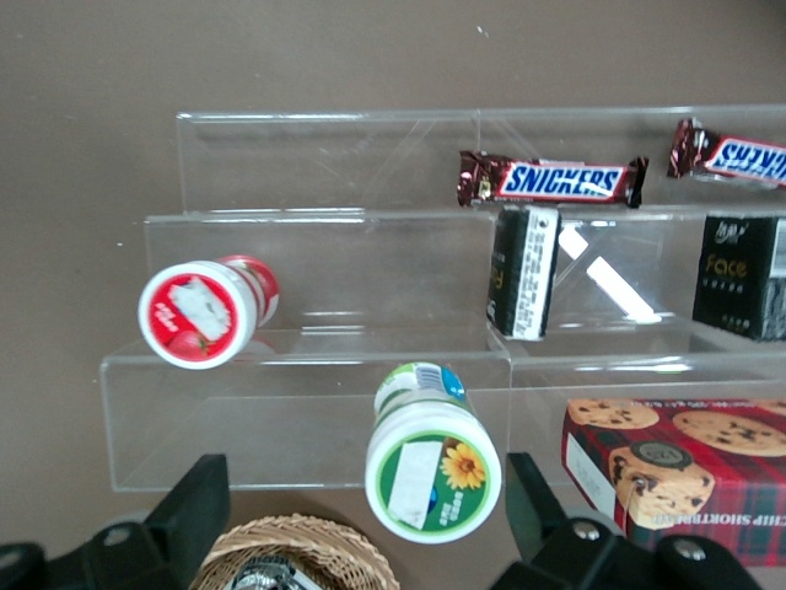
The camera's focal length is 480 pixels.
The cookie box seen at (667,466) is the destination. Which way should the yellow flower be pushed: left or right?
right
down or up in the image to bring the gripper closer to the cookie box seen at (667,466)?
down
